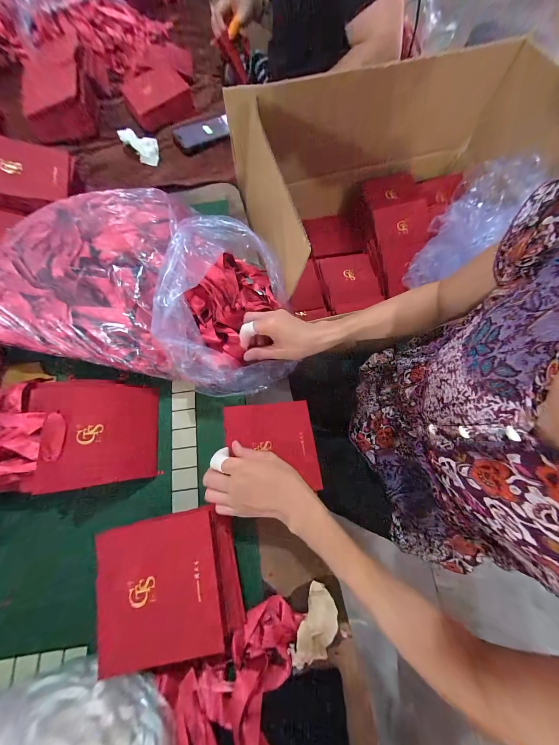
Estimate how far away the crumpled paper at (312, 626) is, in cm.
31.9
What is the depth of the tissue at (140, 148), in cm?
58.2
